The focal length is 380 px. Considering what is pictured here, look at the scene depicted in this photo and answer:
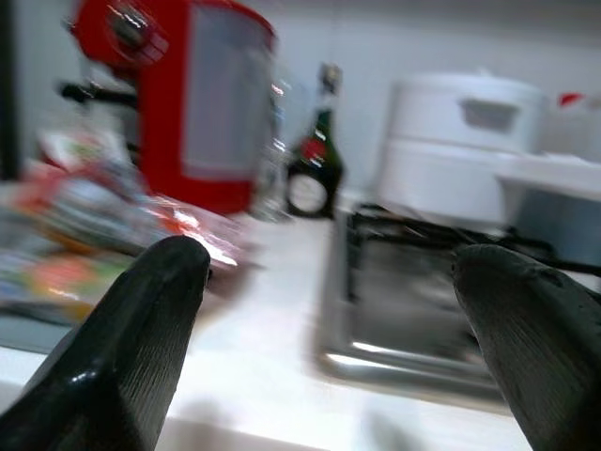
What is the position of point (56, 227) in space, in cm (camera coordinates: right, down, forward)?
(-13.6, 0.4, 21.5)

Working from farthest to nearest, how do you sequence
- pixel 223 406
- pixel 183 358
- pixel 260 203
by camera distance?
pixel 260 203 > pixel 223 406 > pixel 183 358

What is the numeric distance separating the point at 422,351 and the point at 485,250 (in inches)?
5.90

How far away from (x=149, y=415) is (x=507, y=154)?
472mm

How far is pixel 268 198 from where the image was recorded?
0.611m

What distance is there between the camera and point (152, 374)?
0.223 ft

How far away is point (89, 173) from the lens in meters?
0.216

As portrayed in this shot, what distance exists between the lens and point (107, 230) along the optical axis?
0.749 ft

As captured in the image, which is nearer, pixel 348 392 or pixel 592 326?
pixel 592 326

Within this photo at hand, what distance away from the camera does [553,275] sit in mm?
74

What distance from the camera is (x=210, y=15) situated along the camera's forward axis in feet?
1.578

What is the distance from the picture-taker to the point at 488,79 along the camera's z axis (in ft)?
1.408

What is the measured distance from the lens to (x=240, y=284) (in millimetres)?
316

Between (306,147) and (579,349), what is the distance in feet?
1.811

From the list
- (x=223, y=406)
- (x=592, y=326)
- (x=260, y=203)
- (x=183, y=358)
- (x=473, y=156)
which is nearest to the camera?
(x=592, y=326)

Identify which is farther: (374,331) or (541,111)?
(541,111)

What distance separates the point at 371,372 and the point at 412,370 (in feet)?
0.074

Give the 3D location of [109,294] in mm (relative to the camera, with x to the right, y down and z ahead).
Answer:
(-34, 13, 69)

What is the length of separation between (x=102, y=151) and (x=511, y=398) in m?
0.372

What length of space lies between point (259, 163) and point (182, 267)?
20.95 inches

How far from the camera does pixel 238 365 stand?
20.9 cm

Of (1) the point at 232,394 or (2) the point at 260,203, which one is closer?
(1) the point at 232,394

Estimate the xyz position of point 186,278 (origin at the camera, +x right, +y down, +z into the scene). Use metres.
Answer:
(-0.025, 0.013, 0.084)
